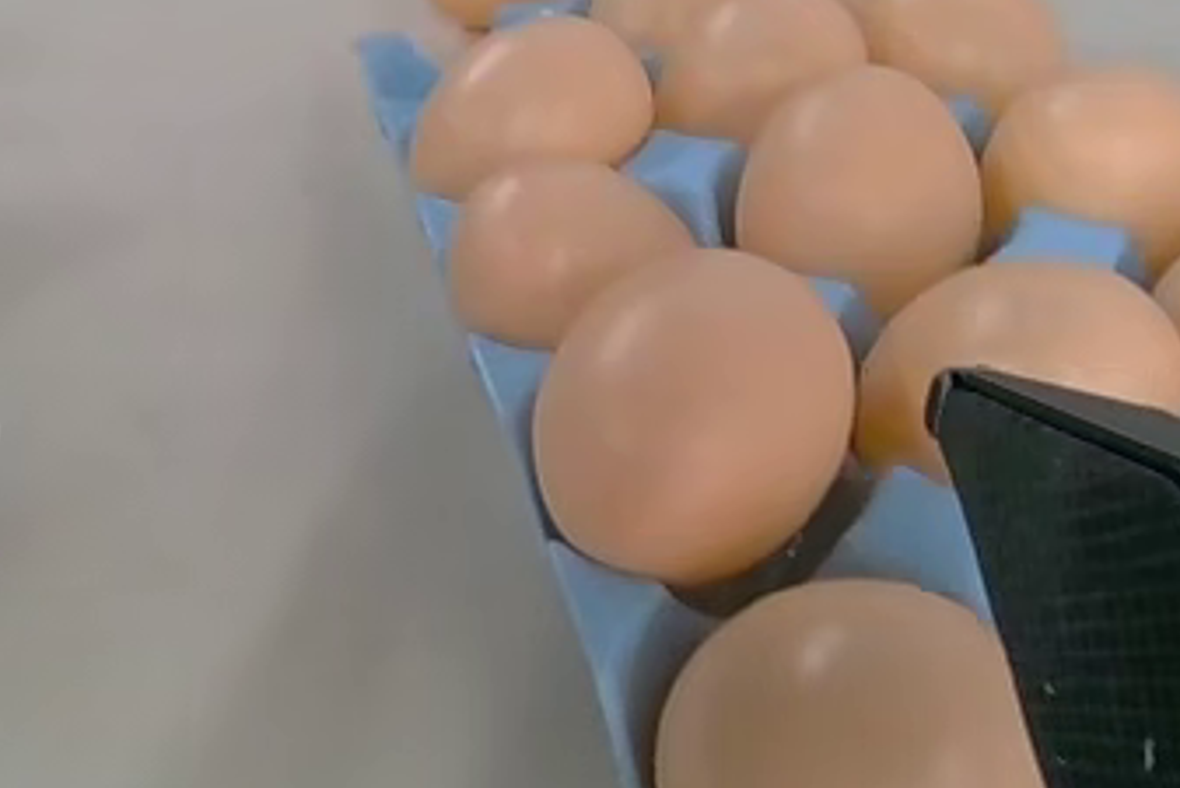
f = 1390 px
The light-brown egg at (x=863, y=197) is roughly 4.1 centimetres across.
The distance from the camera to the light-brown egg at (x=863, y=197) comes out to 22.9 centimetres.
